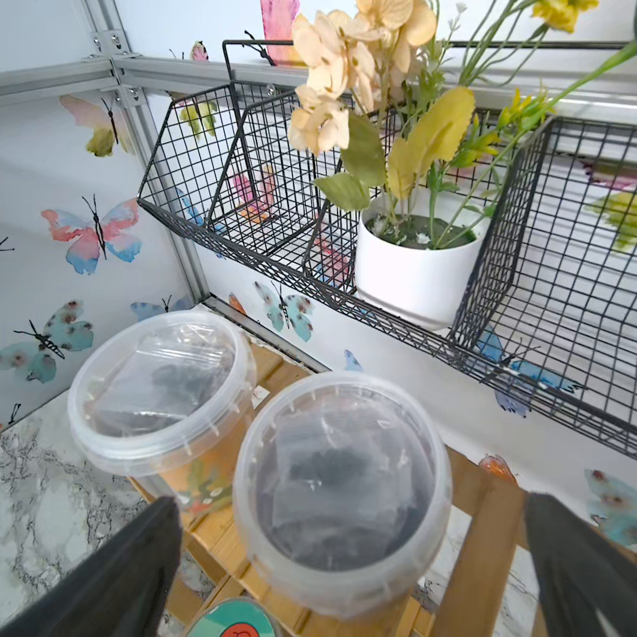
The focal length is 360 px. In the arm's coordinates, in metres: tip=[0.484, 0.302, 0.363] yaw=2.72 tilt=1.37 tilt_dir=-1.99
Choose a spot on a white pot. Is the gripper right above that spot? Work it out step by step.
White pot: at (414, 282)
Spot straight below the gripper: (347, 535)
Offset right in the image ~ 0.042 m
Offset up in the image ~ 0.147 m
Image right, in the arm's axes = (cos(yaw), sin(yaw)) = (cos(2.72), sin(2.72)) = (-0.912, 0.409)
Image up, in the arm's axes = (-sin(yaw), cos(yaw)) = (-0.409, -0.912)
Move = offset right * image right + offset up * image up = 0.042 * (-0.912, 0.409) + 0.147 * (-0.409, -0.912) = (-0.098, -0.117) m
Target = tip + move = (0.484, 0.302) + (-0.098, -0.117) = (0.386, 0.185) m
Length of the move = sqrt((-0.098)**2 + (-0.117)**2) = 0.153 m
Lined up (within 0.02 m)? 0.153 >= 0.02, so no
